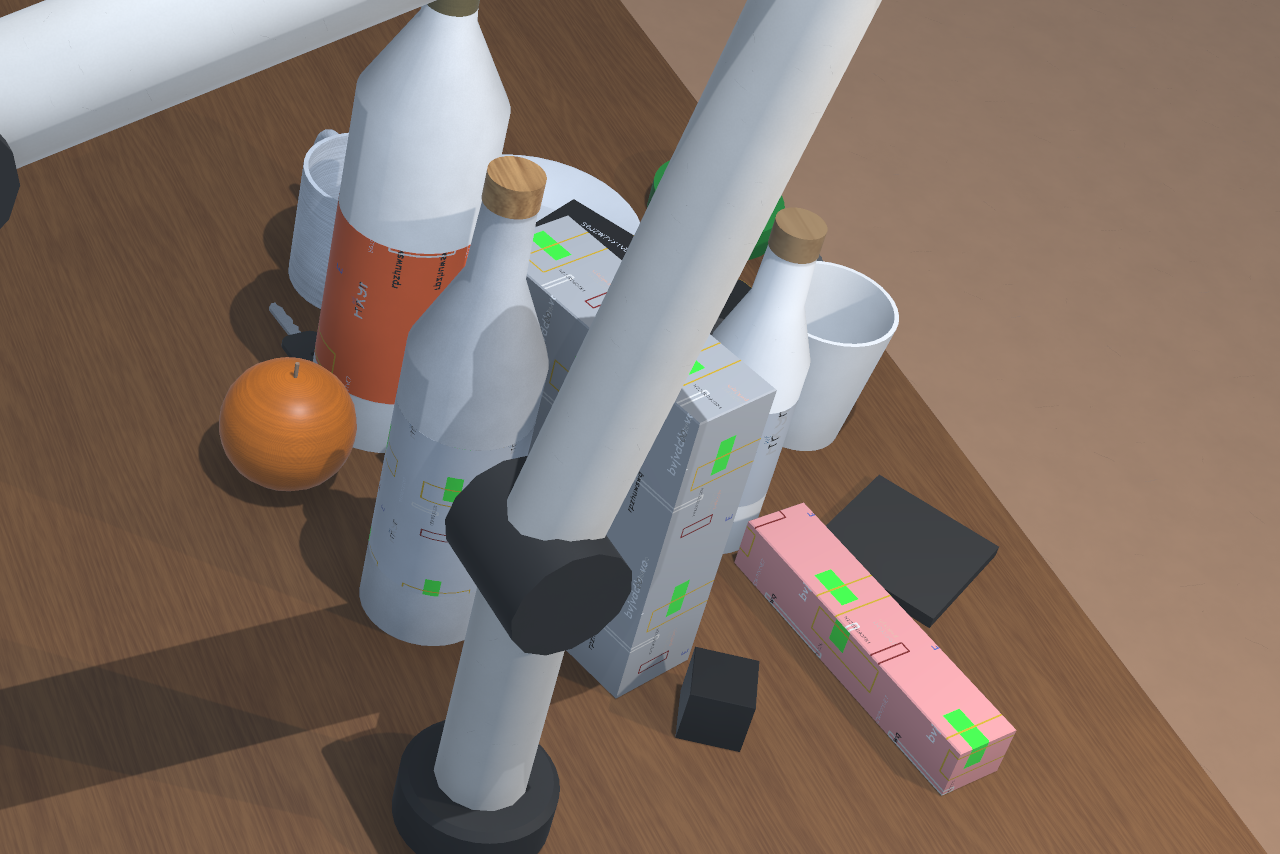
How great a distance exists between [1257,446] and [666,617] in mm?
1755

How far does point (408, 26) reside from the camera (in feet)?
4.11

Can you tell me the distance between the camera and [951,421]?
2751mm

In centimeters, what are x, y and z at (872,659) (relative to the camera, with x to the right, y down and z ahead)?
(13.3, 13.3, 130.4)

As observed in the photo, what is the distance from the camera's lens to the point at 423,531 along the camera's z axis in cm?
123.0

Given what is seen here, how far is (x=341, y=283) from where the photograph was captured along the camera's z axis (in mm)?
1335

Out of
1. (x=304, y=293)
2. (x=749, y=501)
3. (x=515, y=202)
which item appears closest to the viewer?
(x=515, y=202)

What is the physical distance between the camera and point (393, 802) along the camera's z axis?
118.3 cm

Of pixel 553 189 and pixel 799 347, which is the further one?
pixel 553 189

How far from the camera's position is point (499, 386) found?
1.17 meters

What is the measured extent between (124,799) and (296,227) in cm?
45.8

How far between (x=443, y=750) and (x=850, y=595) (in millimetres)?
297

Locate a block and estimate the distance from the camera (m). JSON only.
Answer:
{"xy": [717, 699], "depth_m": 1.251}

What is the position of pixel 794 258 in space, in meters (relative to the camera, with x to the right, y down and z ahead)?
(0.086, -0.094, 1.268)

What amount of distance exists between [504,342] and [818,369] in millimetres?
325

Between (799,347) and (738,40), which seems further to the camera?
(799,347)

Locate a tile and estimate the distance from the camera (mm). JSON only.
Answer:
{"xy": [911, 548], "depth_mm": 1426}

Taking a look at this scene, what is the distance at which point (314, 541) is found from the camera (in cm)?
132.9

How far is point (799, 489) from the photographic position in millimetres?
1459
